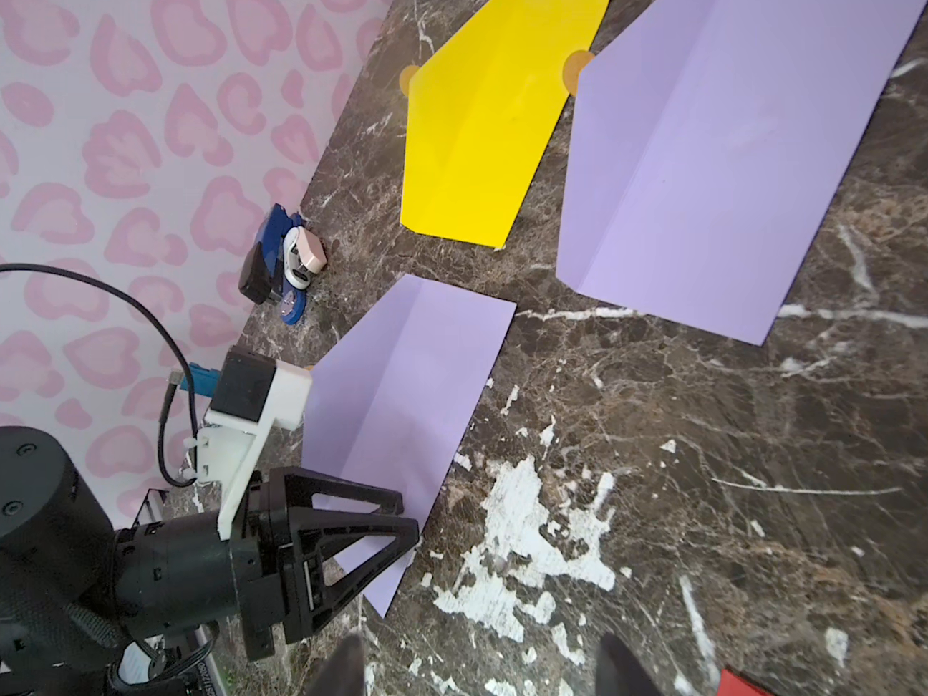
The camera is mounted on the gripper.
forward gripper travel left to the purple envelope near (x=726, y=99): 0.25 meters.
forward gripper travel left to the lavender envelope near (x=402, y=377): 0.29 meters.
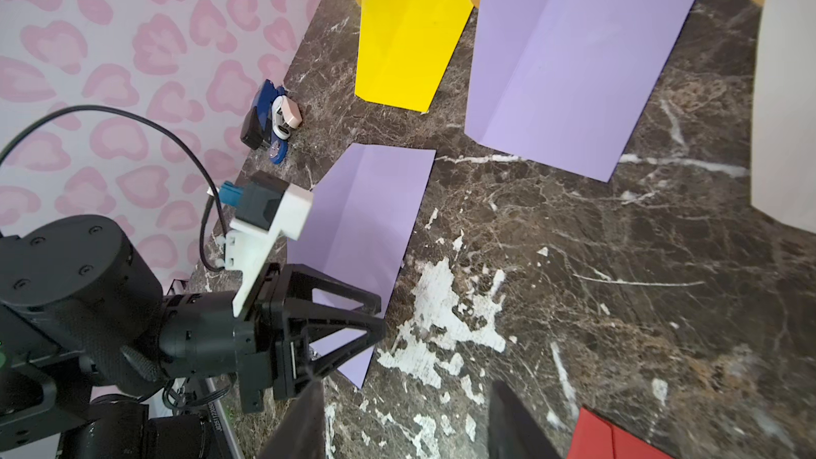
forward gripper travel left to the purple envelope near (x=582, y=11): 0.26 meters.
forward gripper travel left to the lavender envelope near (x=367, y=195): 0.29 meters.
